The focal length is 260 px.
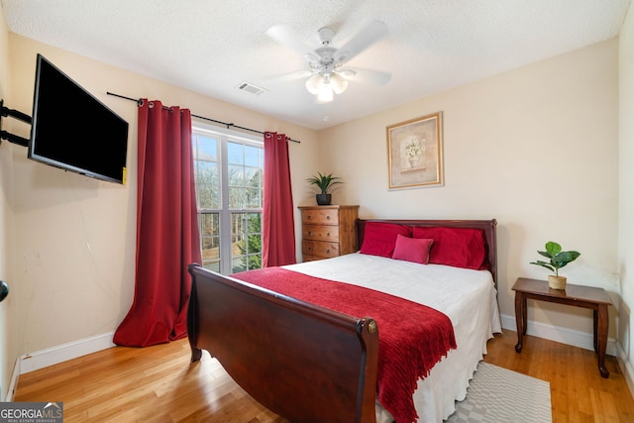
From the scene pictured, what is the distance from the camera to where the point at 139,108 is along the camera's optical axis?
248 cm

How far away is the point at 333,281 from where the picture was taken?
2.07 m

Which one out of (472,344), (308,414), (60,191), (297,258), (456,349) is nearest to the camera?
(308,414)

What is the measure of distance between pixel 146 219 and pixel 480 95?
358 cm

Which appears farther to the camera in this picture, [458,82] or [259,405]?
[458,82]

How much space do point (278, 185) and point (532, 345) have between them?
3127 millimetres

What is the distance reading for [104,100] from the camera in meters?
2.32

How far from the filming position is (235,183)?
3.38 m

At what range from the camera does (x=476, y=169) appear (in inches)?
109

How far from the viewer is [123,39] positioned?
200 centimetres

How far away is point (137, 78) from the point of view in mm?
2504

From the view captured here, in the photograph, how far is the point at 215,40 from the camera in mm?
2023

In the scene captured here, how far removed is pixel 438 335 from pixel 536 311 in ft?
5.93

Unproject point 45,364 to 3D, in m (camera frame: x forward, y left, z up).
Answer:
(2.01, 2.10, -1.18)

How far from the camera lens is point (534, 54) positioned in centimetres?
229

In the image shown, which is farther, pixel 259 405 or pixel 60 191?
pixel 60 191

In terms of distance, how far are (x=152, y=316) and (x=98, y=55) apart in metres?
2.32

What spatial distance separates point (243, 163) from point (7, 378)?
2666mm

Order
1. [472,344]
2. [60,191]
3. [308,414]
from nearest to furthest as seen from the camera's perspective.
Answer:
[308,414]
[472,344]
[60,191]

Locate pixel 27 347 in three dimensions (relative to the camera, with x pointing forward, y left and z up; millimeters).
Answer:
(1965, 2185, -1023)

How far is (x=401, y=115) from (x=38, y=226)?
3739mm

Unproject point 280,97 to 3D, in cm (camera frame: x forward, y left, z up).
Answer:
(304, 42, 133)

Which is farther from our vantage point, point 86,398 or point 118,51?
point 118,51
